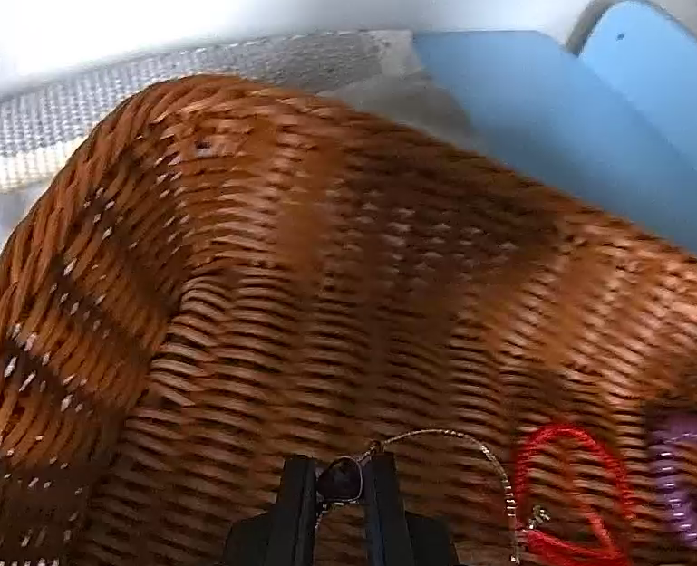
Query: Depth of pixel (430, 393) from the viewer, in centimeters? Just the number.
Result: 17.4
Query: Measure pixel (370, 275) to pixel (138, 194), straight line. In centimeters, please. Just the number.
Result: 8.1
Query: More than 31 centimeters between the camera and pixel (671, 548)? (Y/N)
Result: N
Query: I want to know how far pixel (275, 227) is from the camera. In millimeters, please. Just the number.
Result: 184
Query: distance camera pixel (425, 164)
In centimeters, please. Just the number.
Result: 16.5
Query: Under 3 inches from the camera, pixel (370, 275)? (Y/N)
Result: N
